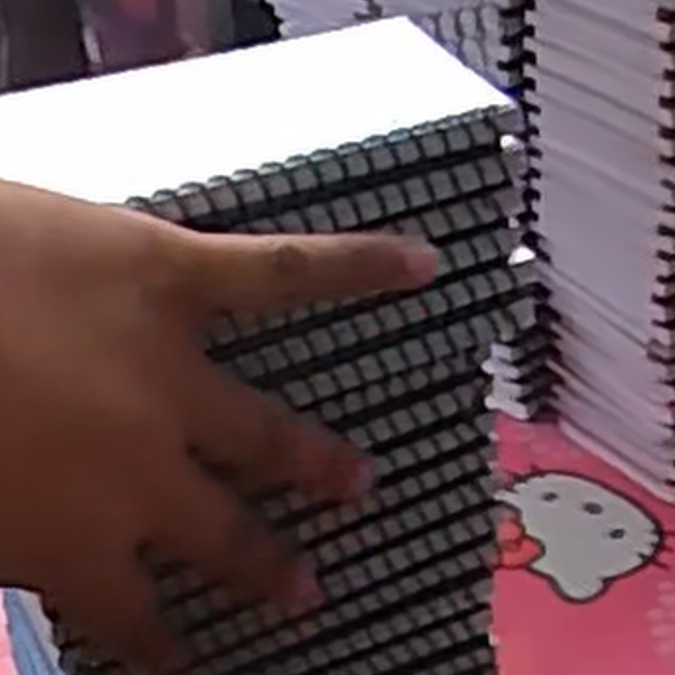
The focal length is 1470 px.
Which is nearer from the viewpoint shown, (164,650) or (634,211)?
(164,650)

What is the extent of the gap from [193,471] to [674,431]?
1.193 ft

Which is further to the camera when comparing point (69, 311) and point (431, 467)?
point (431, 467)

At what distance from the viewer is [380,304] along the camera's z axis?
14.76 inches

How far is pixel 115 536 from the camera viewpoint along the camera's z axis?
0.31 meters

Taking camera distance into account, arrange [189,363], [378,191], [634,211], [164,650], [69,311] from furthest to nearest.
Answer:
[634,211], [164,650], [378,191], [189,363], [69,311]

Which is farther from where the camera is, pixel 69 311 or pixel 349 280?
pixel 349 280

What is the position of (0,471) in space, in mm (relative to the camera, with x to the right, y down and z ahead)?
(-63, 25, 280)

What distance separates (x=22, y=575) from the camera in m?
0.31

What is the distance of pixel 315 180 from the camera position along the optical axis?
0.35 metres

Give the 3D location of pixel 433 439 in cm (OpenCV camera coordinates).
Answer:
(2.7, 2.8, 40.3)

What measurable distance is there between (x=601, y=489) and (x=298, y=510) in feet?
0.99

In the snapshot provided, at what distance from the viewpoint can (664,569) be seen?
0.62 meters

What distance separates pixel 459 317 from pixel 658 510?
30.3cm

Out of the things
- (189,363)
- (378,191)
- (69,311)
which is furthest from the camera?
(378,191)

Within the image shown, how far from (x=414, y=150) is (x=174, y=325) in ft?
0.26

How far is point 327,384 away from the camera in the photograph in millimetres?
376

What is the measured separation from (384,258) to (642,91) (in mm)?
260

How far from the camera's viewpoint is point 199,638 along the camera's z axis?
39.9 cm

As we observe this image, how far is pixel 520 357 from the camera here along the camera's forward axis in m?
0.71

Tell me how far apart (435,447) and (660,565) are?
0.25m

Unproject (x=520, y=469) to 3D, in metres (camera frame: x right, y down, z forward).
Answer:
(0.086, 0.062, 0.690)

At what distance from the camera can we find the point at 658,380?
24.71 inches
